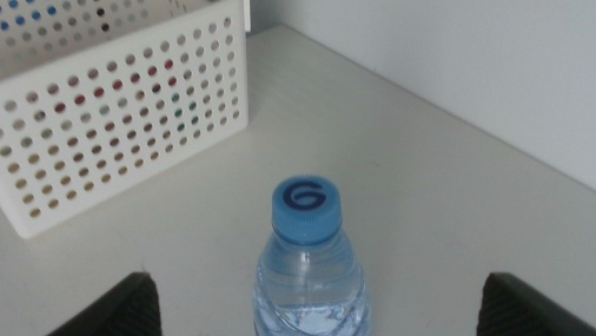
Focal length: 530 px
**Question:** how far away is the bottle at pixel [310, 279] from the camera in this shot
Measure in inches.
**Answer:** 9.3 in

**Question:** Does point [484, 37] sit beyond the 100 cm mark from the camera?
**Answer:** no

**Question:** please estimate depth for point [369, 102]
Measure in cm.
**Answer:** 61.1 cm

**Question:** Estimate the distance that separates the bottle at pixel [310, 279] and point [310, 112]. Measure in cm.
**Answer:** 37.8 cm

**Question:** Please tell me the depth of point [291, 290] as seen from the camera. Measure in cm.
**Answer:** 24.4 cm

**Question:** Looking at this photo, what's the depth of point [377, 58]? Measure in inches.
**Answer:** 24.9 in

